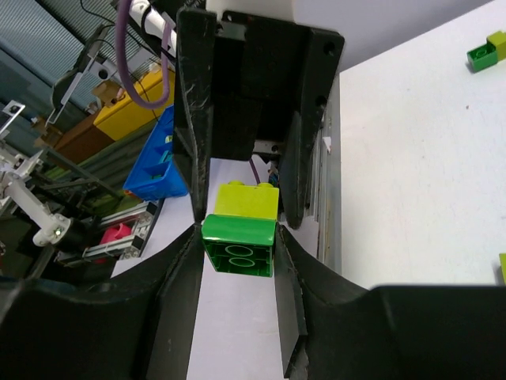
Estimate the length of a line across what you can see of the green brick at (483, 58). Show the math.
Actual size ≈ 3.4 cm
Opposite edges: (478, 48), (487, 66)
Size in pixels = √((487 − 478)² + (66 − 48)²) = 20 px
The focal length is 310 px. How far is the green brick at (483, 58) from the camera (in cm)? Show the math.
Depth = focal length × actual size / size in pixels = 310 × 3.4 / 20 = 52.7 cm
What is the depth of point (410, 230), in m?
0.424
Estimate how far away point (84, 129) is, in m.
3.975
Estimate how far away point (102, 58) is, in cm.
78.6
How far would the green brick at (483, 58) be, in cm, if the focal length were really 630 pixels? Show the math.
Depth = focal length × actual size / size in pixels = 630 × 3.4 / 20 = 107.1 cm
